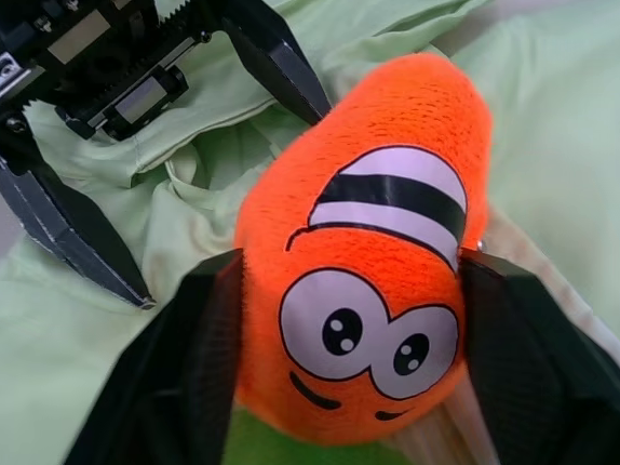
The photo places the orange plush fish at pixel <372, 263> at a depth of 84 millimetres.
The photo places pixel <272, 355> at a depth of 86 millimetres.
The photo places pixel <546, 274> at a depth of 99 millimetres.
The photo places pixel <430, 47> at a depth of 181 millimetres.
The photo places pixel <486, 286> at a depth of 79 millimetres.
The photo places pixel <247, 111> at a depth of 159 millimetres.
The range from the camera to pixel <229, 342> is 81 millimetres.
